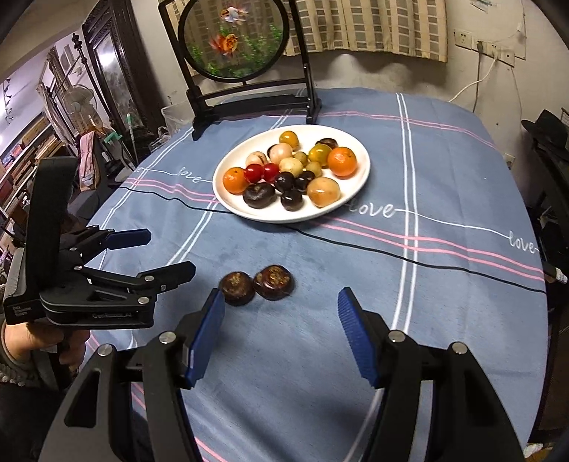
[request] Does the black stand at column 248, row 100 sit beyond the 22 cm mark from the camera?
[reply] yes
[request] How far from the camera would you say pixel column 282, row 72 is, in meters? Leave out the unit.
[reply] 1.026
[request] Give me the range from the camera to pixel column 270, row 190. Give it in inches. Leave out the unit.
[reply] 12.9
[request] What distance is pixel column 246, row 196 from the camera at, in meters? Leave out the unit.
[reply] 0.331
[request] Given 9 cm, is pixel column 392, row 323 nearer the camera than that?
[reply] no
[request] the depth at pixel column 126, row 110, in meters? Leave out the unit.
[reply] 1.298
